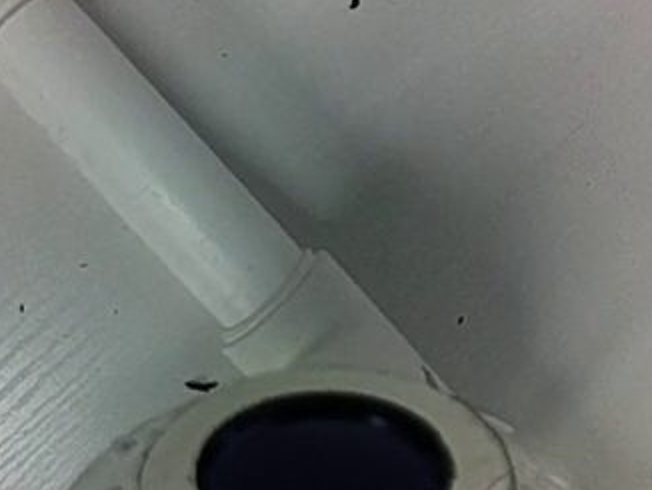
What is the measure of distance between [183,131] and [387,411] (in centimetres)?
8.0

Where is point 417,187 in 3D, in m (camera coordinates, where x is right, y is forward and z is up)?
(0.025, 0.188, 0.016)

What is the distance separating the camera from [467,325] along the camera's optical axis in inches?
7.52

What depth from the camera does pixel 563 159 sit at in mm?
201

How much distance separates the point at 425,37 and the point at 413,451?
0.127 m

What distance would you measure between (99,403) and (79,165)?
0.060m

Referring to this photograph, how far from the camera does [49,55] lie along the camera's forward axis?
143mm

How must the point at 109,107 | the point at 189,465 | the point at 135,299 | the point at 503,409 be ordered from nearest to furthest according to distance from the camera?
the point at 189,465 < the point at 109,107 < the point at 135,299 < the point at 503,409

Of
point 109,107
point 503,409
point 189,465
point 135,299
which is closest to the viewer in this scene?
point 189,465

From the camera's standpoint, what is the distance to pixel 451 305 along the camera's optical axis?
19.0cm

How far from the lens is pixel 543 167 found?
0.654ft

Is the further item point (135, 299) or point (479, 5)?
point (479, 5)

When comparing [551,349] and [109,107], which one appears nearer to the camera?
[109,107]

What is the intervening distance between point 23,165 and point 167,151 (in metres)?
0.042

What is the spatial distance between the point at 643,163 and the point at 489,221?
0.063m

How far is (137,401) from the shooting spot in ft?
0.546

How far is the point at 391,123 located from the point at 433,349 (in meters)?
0.063

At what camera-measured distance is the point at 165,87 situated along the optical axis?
0.562 ft

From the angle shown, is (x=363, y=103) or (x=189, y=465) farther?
(x=363, y=103)

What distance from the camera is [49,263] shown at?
0.162 meters

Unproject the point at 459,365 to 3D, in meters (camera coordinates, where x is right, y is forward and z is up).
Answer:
(0.038, 0.190, -0.034)

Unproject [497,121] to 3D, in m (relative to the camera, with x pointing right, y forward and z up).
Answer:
(0.050, 0.195, 0.037)

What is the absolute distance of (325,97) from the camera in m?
0.182
